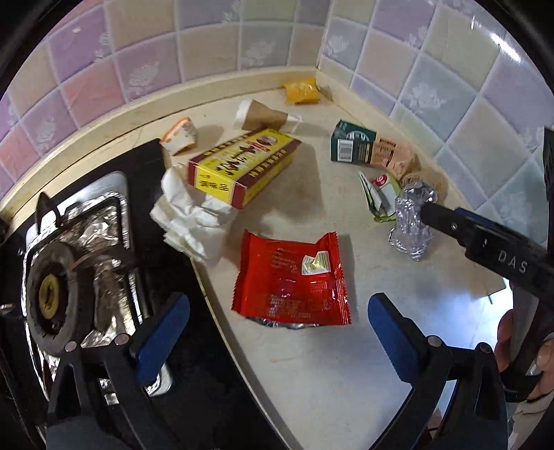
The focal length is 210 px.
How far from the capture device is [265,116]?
0.737 feet

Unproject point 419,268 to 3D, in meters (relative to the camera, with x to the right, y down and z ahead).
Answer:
(0.159, 0.040, 0.195)

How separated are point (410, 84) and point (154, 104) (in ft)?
1.232

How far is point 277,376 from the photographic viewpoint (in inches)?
5.53

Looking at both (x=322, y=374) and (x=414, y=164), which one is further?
(x=414, y=164)

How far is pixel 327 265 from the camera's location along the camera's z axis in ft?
0.579

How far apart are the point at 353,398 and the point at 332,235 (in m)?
0.151

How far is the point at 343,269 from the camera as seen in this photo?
18.8cm

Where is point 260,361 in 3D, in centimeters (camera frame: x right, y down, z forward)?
(-1.2, 10.1, 14.5)

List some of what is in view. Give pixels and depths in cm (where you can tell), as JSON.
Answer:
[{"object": "yellow box", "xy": [242, 166], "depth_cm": 16.1}, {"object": "cream counter", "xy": [332, 363], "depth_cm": 14.8}, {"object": "flat red wrapper", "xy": [291, 273], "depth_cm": 17.4}, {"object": "paper cone", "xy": [263, 114], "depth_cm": 22.4}, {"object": "foil-lined gas burner", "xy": [52, 287]}, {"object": "small white carton", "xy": [180, 135], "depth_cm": 20.6}]

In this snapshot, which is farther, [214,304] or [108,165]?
[108,165]

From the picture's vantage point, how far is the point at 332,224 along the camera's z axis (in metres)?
0.208

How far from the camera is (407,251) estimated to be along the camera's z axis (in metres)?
0.189

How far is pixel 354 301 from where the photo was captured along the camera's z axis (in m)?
0.175

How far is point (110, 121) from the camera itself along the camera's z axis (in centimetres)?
21.7

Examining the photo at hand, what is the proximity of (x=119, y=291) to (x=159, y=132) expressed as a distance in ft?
0.743

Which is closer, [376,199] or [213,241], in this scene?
[213,241]

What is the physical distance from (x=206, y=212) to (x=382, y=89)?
12.24 inches
